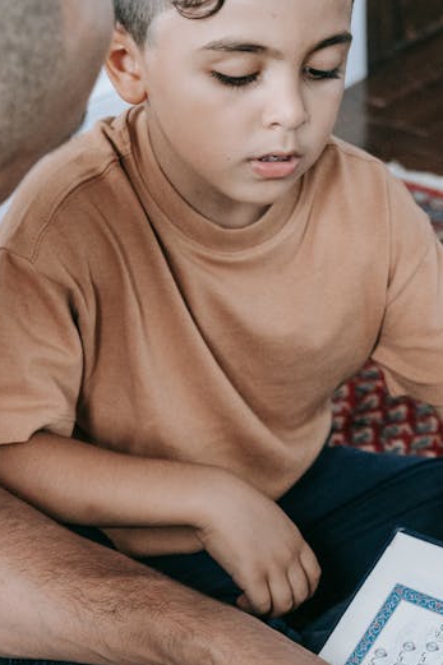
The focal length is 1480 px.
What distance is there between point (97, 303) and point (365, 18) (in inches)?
72.2

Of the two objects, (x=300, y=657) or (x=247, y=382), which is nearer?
(x=300, y=657)

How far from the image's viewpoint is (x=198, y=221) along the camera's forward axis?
116cm

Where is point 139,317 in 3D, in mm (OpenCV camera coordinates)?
(-64, -12, 1163)

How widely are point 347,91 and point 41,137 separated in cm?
211

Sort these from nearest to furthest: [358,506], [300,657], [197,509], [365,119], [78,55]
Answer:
[78,55] → [300,657] → [197,509] → [358,506] → [365,119]

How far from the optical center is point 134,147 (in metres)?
1.19

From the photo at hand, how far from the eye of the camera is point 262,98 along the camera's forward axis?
1.06 meters

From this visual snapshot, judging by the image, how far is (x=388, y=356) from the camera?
125cm

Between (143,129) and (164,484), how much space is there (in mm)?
289

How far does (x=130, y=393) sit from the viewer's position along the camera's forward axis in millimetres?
1187

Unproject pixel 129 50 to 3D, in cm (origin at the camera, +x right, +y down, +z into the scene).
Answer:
(-7, -21, 113)

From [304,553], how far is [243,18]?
394mm

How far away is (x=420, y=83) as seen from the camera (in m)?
2.81

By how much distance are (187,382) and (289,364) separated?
0.29ft

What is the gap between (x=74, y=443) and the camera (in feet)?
3.69

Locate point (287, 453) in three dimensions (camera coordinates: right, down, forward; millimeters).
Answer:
(56, 102, 1246)

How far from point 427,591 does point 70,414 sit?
12.3 inches

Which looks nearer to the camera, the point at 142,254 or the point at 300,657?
the point at 300,657

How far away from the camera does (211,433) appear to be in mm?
1206

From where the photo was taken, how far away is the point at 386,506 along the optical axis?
51.6 inches

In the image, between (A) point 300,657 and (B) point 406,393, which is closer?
(A) point 300,657

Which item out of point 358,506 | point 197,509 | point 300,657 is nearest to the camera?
point 300,657
